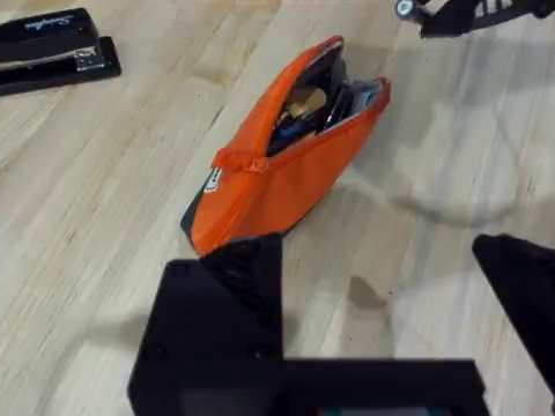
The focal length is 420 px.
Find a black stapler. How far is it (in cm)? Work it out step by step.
Pixel: (38, 52)
Endpoints: (7, 22), (19, 92)
Size in pixels = sqrt((19 - 7)^2 + (92 - 22)^2) = 71 px
True size ≈ 6.3 cm
Distance from the camera = focal length * true size / size in pixels = 420 * 6.3 / 71 = 37.3 cm
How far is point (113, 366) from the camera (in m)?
0.338
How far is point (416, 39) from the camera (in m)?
0.501
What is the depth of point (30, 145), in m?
0.384
